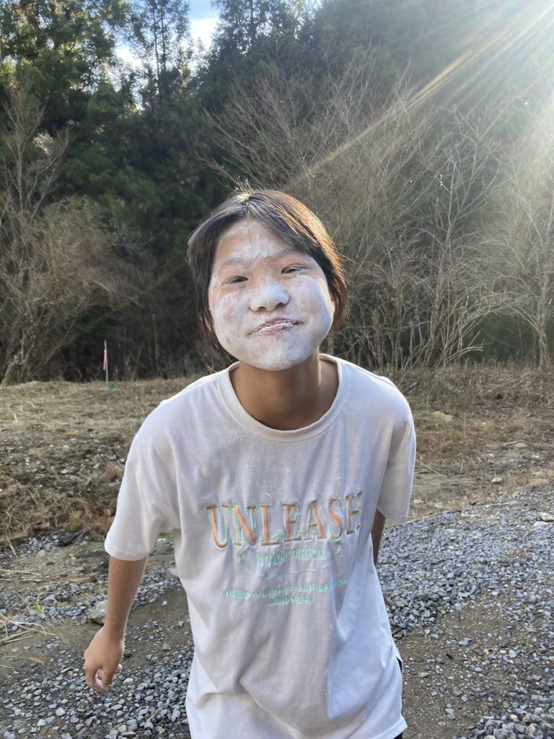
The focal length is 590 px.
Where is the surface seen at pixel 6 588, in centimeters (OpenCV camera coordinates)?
(-167, 135, 364)

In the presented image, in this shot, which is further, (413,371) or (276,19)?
(276,19)

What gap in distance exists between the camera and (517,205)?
40.5 feet

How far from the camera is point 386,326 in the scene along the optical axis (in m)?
10.6

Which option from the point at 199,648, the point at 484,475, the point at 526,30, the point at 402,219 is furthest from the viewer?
the point at 526,30

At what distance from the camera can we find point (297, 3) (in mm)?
16297

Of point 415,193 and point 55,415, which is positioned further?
point 415,193

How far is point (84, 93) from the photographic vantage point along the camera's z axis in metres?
15.5

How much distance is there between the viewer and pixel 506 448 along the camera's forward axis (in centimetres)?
709

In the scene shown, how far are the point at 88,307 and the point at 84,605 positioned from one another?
39.6 ft

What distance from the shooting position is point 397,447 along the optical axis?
1.25m

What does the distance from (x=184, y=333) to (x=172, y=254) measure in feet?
8.05

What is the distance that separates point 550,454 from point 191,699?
646cm

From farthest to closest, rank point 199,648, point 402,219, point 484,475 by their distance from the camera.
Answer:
point 402,219 → point 484,475 → point 199,648

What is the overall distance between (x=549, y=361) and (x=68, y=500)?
10.4 meters

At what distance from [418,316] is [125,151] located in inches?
371

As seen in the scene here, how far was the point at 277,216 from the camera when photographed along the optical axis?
1.14 m

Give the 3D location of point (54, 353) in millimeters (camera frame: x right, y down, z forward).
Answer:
(-5556, -405, 14758)

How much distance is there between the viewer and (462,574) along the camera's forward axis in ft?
11.2

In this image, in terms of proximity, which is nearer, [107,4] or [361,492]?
[361,492]

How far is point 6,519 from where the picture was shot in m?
4.45

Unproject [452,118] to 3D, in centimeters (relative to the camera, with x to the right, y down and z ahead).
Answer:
(415, -592, 1397)

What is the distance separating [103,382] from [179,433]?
11.0m
